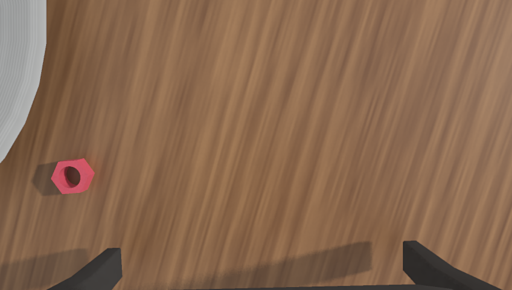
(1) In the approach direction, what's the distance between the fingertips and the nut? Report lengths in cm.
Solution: 0.7cm ahead.
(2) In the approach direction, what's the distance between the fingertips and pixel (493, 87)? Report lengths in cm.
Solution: 1.0cm ahead.
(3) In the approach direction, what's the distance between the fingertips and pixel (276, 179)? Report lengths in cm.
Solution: 1.0cm ahead.
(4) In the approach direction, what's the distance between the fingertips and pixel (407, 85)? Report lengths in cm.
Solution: 1.0cm ahead.
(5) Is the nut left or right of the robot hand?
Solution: I'd say left.
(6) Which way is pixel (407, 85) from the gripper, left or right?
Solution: Should be right.
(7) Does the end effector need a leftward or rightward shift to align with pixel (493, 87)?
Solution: right
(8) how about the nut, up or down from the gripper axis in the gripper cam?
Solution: Go up to aim at the nut.
